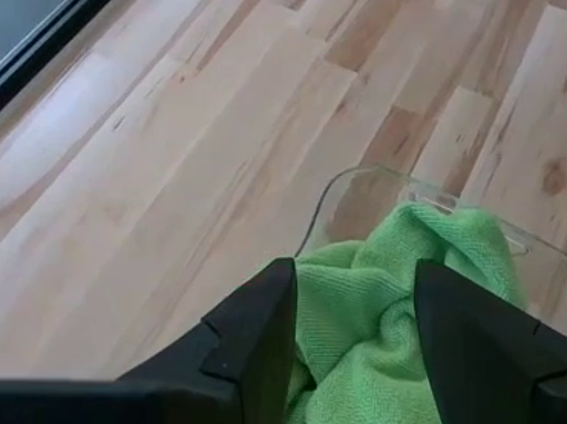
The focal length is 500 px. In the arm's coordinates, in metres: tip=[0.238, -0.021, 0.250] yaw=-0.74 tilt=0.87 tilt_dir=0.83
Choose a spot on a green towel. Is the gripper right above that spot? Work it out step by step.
Green towel: pixel (362, 418)
Going straight down, the gripper lands at: (339, 395)
Offset right in the image ≈ 0.011 m
Offset up in the image ≈ -0.012 m
Image right, in the arm's axes = (cos(yaw), sin(yaw)) = (cos(-0.74), sin(-0.74)) = (0.738, -0.674)
Image up, in the arm's axes = (-sin(yaw), cos(yaw)) = (0.674, 0.738)
Move = offset right * image right + offset up * image up = 0.011 * (0.738, -0.674) + (-0.012) * (0.674, 0.738) = (0.000, -0.016) m
Goal = tip + move = (0.238, -0.021) + (0.000, -0.016) = (0.238, -0.037) m
Distance to move = sqrt(0.000^2 + (-0.016)^2) = 0.016 m
Lined up (within 0.02 m)? 0.016 < 0.02, so yes
